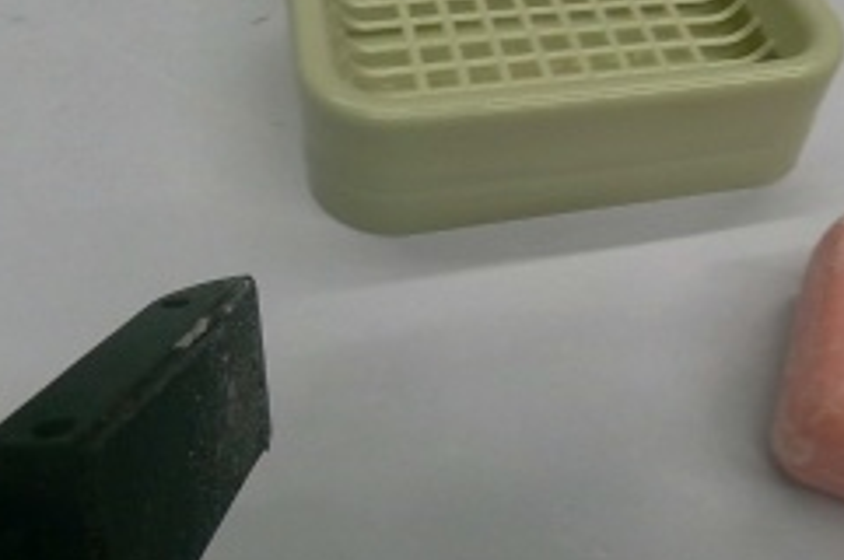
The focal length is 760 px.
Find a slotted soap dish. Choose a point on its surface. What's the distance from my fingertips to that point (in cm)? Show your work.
Where the fingertips would meet: pixel (572, 323), depth ≈ 11.4 cm
Slotted soap dish: pixel (565, 36), depth ≈ 18.6 cm
Forward = object depth − fingertip depth = 18.6 − 11.4 = 7.2 cm
Right of the fingertips ≈ 0.4 cm
Down from the fingertips ≈ -6.5 cm
Distance = √(forward² + right² + down²) = √(7.2² + 0.4² + (-6.5)²) = 9.7 cm
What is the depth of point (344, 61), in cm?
16.3
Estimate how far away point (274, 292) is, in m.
0.157
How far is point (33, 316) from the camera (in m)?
0.149
